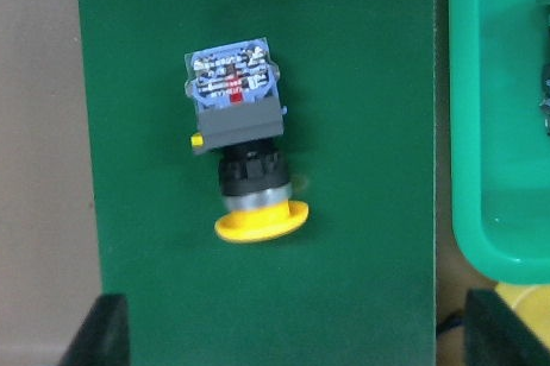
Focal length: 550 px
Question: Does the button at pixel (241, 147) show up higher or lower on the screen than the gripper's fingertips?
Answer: higher

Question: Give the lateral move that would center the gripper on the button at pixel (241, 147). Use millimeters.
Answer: 17 mm left

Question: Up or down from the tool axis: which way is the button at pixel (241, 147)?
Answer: up

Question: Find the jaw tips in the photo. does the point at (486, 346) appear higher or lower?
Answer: lower

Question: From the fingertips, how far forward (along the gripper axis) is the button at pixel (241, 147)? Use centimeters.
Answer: 5.6 cm

